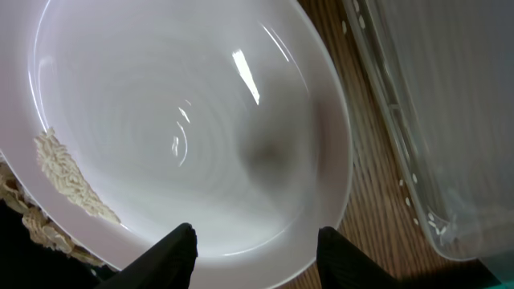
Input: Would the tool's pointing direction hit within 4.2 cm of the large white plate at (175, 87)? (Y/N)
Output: N
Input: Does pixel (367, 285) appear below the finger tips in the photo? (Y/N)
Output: Y
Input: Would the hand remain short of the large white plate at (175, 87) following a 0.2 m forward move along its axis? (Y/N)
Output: N
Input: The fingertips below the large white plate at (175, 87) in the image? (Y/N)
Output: Y
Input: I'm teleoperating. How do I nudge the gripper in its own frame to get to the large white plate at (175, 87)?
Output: left 4.7 cm, up 3.6 cm, forward 8.0 cm
